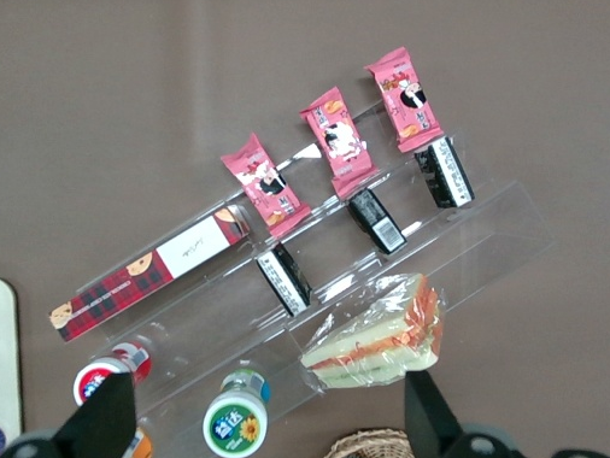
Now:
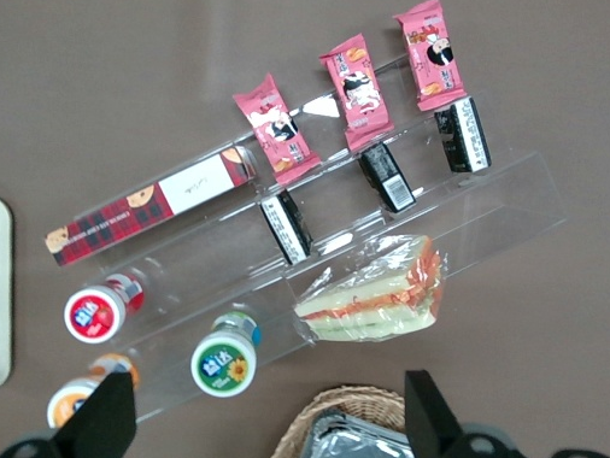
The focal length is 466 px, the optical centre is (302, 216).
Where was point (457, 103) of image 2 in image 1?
[434, 143]
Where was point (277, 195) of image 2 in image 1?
[272, 250]
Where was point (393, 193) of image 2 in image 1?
[384, 235]
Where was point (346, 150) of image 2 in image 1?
[335, 197]
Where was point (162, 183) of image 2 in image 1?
[159, 249]
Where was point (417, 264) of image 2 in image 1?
[414, 304]
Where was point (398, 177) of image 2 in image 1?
[386, 220]
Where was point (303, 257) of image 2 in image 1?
[303, 307]
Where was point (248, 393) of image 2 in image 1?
[264, 451]
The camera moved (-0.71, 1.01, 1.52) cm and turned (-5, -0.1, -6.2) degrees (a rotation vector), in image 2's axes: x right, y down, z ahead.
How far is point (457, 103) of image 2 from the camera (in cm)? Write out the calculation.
Same point in image 1: (434, 143)
Lens distortion: small
With the camera's turn undone = (434, 143) rotated by (5, 0.1, 6.2) degrees = (447, 116)
Disparity in y = 116 - 103 = 13 px
Pixels from centre = 116 - 216 = -100 px
Depth = (focal length · move down - pixels from centre · move ahead) / disparity = (466 · 1.01 - (-100) · 1.52) / 13 = (470.66 - (-152)) / 13 = 622.66 / 13 = 47.9 cm
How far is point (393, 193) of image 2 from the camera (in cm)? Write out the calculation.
Same point in image 1: (384, 235)
Lens distortion: small
With the camera's turn undone = (384, 235) rotated by (5, 0.1, 6.2) degrees = (384, 203)
Disparity in y = 203 - 193 = 10 px
Pixels from centre = 203 - 216 = -13 px
Depth = (focal length · move down - pixels from centre · move ahead) / disparity = (466 · 1.01 - (-13) · 1.52) / 10 = (470.66 - (-19.76)) / 10 = 490.42 / 10 = 49.0 cm
